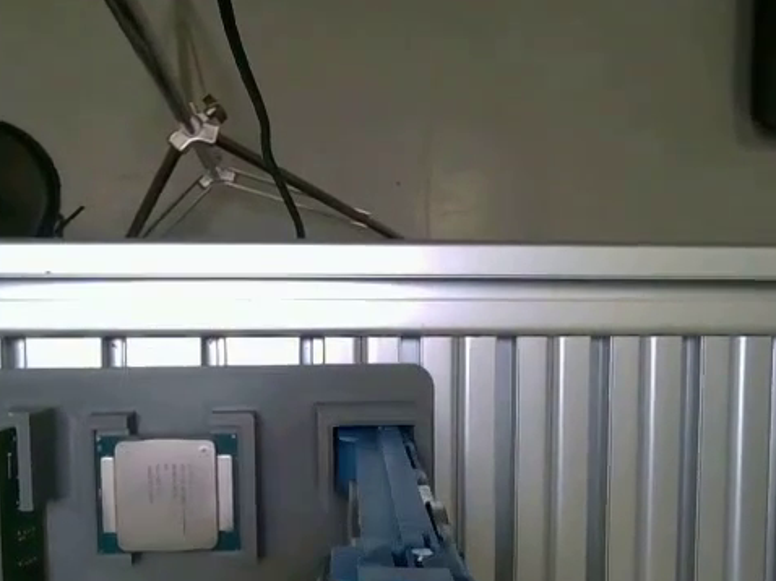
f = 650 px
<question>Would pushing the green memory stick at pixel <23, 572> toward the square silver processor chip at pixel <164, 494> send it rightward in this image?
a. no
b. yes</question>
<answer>b</answer>
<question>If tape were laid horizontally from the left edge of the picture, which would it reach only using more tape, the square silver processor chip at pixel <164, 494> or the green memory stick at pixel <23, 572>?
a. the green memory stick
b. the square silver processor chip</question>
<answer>b</answer>
